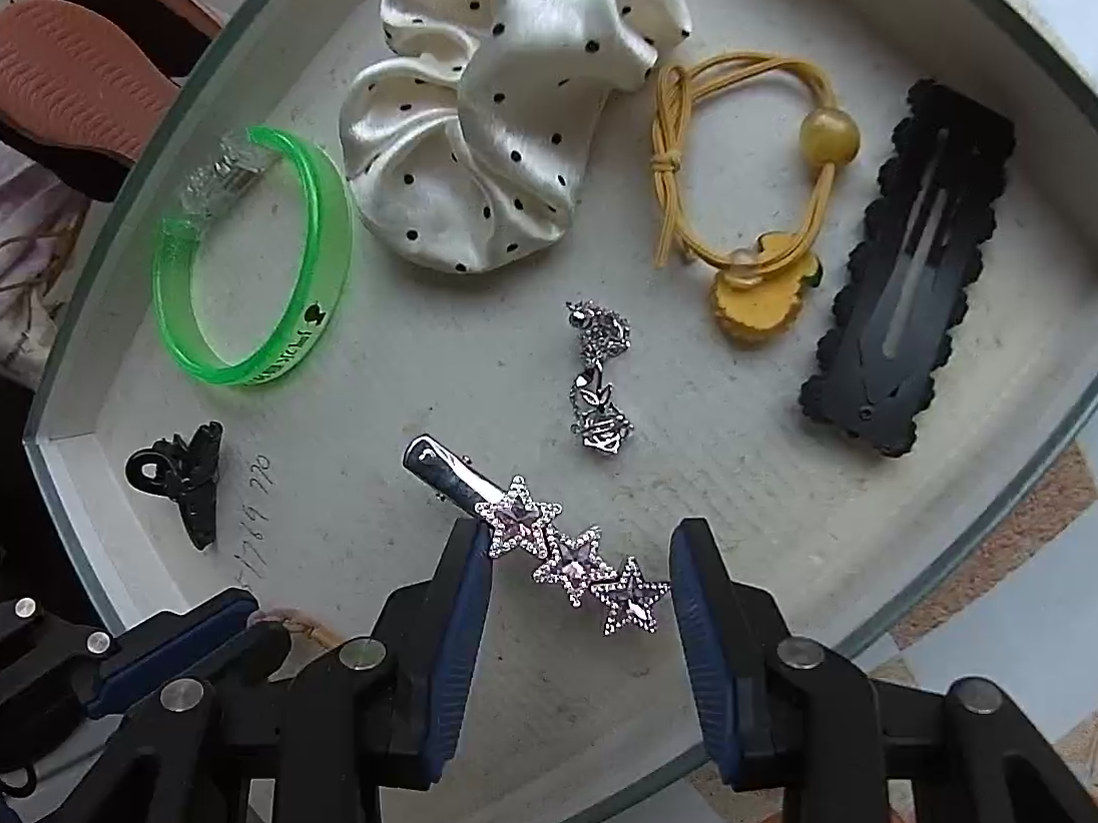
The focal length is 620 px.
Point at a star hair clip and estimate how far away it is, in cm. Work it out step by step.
Location: (519, 521)
Endpoints: (406, 450), (656, 617)
Span in the image = √((656 − 406)² + (617 − 450)²) = 301 px
Real span ≈ 7.0 cm
Depth = focal length × real span ÷ span in the image = 620 × 7.0 ÷ 301 = 14.4 cm
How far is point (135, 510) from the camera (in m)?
0.19
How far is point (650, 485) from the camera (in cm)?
13.5
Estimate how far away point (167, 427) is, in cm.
17.9
